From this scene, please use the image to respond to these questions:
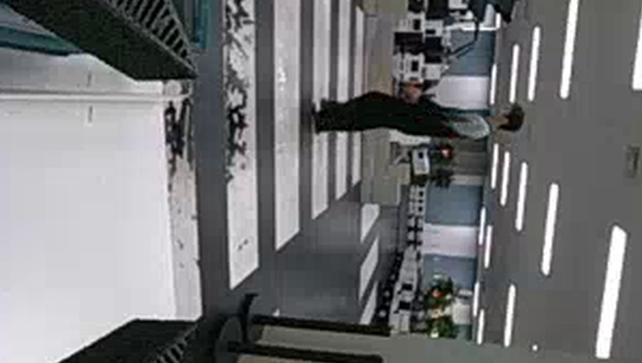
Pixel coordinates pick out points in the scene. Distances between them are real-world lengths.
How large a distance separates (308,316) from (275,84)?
88.09 inches

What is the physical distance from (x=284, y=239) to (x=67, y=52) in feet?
10.330

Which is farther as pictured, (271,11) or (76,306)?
(271,11)

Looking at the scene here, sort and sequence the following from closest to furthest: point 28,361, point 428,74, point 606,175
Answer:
point 28,361 → point 606,175 → point 428,74

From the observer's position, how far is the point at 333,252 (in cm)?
526.5

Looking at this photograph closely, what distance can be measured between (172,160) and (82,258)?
158.5 cm

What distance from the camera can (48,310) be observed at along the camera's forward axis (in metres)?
0.492

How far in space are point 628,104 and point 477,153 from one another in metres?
8.120

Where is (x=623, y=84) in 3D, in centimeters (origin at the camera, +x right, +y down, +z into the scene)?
(269.7, -86.7, 393.4)

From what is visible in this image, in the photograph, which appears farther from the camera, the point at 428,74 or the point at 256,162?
the point at 428,74

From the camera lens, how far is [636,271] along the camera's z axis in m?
3.367

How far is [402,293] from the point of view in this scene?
9.999 metres

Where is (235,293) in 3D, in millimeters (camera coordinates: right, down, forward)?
(-494, 654, 2745)

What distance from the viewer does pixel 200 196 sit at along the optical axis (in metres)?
2.313

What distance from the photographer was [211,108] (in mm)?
2382

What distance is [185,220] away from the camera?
7.196 feet

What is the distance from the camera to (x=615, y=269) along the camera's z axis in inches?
146.74

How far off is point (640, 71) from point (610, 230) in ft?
4.576

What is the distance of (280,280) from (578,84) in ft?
13.953

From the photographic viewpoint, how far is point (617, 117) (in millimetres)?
4021

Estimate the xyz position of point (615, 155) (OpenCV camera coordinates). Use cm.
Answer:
(268.8, -24.0, 402.4)

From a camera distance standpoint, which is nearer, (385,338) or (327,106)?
(385,338)

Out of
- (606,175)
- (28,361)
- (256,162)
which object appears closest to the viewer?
(28,361)
